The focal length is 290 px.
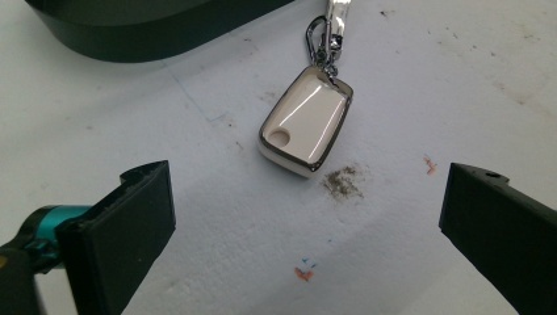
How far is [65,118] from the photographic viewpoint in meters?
0.179

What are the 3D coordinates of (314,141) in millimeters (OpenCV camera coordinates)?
(20, -9, 161)

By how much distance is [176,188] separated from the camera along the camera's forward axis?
0.161m

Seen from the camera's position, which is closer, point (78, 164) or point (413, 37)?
point (78, 164)

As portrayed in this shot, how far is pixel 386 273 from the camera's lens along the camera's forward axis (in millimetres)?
144

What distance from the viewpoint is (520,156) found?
0.177 meters

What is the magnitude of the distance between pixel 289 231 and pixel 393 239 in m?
0.056

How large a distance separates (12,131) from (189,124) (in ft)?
0.352

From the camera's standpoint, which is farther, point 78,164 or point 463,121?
point 463,121

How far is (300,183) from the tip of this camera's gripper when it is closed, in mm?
52

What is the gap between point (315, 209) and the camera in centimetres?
15.8

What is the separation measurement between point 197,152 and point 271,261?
3.00 inches

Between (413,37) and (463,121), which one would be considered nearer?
(463,121)

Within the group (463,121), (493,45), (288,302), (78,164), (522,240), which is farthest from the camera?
(493,45)

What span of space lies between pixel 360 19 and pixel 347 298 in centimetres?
20.6

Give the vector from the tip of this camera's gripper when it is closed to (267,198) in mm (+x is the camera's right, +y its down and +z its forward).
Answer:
(-16, 16, 46)

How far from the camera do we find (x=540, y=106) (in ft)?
0.641

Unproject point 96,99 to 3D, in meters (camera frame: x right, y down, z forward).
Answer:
(-0.120, -0.039, 0.186)

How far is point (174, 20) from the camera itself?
18.3 centimetres

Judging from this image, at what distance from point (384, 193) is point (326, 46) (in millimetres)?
113

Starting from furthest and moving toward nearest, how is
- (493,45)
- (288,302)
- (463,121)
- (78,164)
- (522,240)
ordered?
(493,45)
(463,121)
(78,164)
(288,302)
(522,240)

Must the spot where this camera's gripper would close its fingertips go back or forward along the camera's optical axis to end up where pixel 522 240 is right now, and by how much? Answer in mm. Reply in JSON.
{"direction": "back", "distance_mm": 46}

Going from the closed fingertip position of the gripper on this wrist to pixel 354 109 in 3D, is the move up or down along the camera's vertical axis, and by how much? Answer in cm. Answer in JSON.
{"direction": "up", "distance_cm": 3.9}

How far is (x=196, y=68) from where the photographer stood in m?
0.201

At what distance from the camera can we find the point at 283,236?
5.93 inches

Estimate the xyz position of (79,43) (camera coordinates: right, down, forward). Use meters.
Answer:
(-0.134, -0.077, 0.190)

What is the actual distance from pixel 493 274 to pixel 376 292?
0.074m
